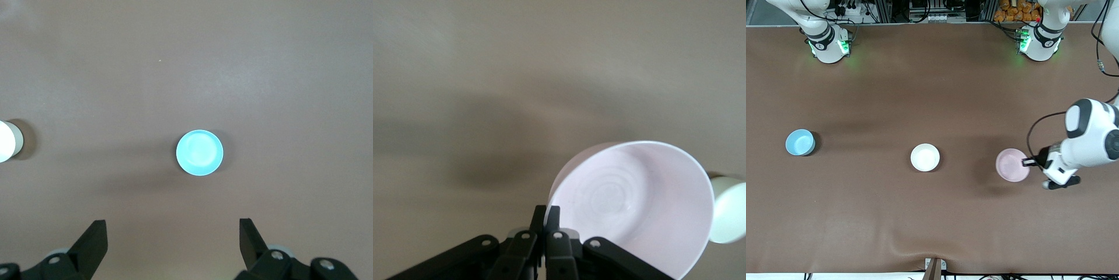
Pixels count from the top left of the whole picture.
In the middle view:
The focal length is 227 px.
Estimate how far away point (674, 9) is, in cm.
27.7
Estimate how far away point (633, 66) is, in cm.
28.8
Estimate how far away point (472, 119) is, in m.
0.26
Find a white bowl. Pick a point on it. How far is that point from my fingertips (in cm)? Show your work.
Where the fingertips would meet: at (547, 227), depth ≈ 16.4 cm
White bowl: at (728, 210), depth ≈ 35.9 cm
Forward = object depth - fingertip depth = 35.9 - 16.4 = 19.5 cm
Right of the fingertips ≈ 27.9 cm
Down from the fingertips ≈ 4.6 cm
Total distance = √(forward² + right² + down²) = √(19.5² + 27.9² + 4.6²) = 34.3 cm
